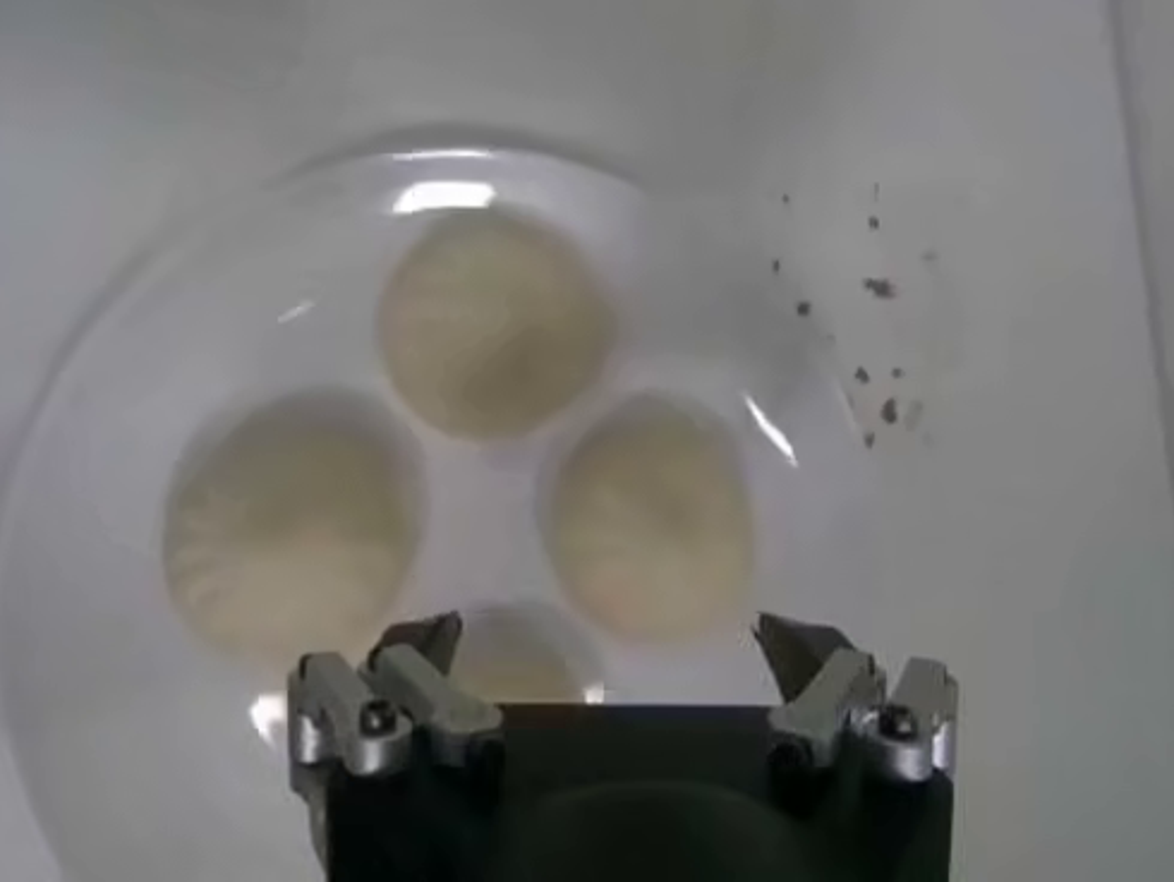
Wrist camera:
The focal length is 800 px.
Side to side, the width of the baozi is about 3.5 inches.
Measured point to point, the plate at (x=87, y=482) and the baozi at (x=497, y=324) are 6.0 inches apart.
